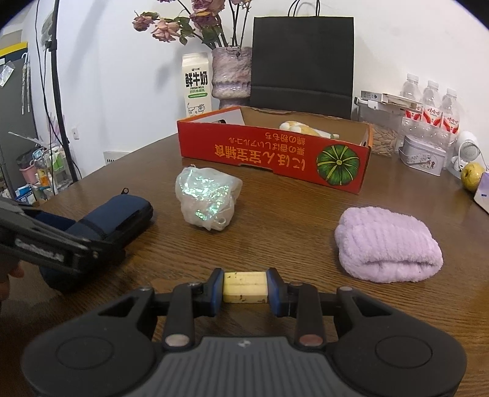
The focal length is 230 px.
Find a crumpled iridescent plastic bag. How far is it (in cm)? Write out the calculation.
Pixel: (208, 195)
Opposite edges: (174, 187), (234, 207)
Size in the image = √((234 - 174)² + (207 - 187)²) = 63 px
True size ≈ 5.7 cm
Depth = focal length · true size / size in the image = 230 · 5.7 / 63 = 20.8 cm
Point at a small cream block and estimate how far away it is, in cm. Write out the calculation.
Pixel: (244, 282)
Opposite edges: (245, 271), (245, 303)
Size in the image = 303 - 271 = 32 px
True size ≈ 2.0 cm
Depth = focal length · true size / size in the image = 230 · 2.0 / 32 = 14.4 cm
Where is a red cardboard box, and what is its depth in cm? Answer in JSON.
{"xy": [260, 153], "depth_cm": 32.8}
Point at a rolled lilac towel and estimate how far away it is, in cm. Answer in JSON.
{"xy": [387, 244], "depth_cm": 14.6}
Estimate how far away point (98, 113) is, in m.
0.952
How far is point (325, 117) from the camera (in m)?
0.444
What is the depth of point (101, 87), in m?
0.848
